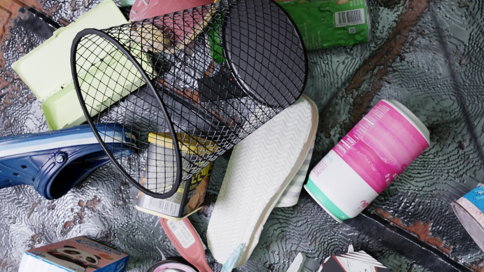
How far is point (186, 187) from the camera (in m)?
0.651
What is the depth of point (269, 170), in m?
0.668
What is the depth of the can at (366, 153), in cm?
67.0
